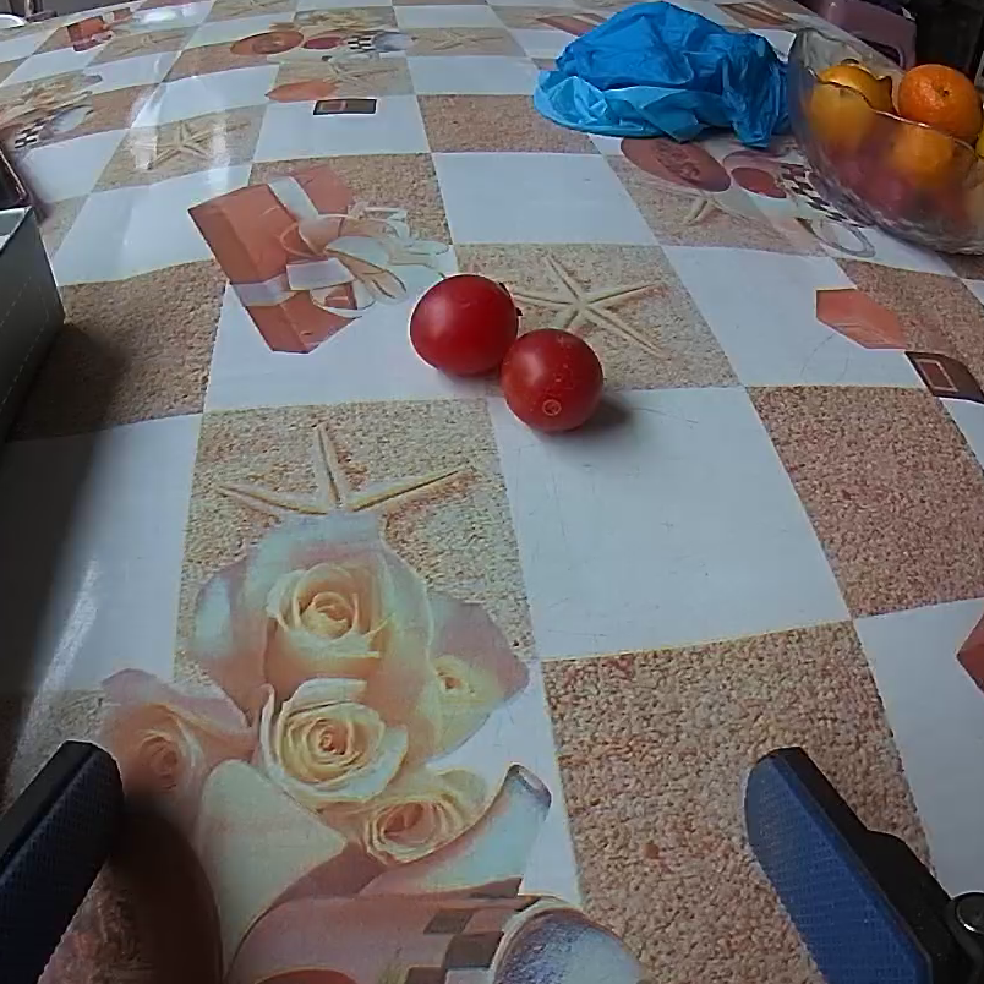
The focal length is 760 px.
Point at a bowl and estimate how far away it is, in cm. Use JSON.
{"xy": [918, 181], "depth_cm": 20.3}
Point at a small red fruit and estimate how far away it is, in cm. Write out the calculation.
Pixel: (551, 375)
Endpoints: (551, 329), (551, 431)
Size in pixels = 431 − 329 = 102 px
Actual size ≈ 2.1 cm
Distance = focal length × actual size / size in pixels = 760 × 2.1 / 102 = 15.6 cm
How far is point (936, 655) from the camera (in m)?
0.127
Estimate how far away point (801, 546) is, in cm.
14.3
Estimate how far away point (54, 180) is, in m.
0.250
